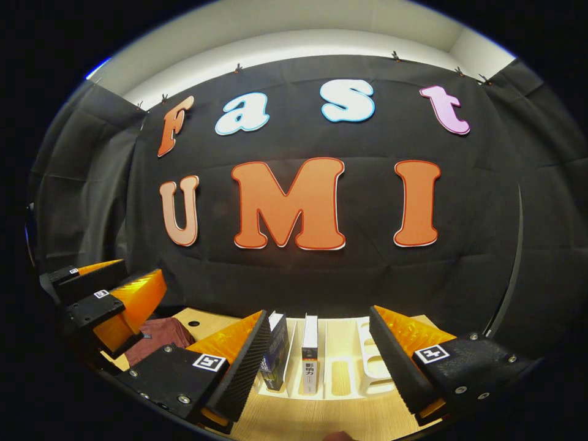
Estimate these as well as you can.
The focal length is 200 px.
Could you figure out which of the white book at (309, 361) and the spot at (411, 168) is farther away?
The spot at (411, 168)

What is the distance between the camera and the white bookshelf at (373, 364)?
272 mm

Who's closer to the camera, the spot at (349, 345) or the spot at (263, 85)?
The spot at (349, 345)

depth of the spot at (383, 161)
531 mm

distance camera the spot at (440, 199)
502 mm

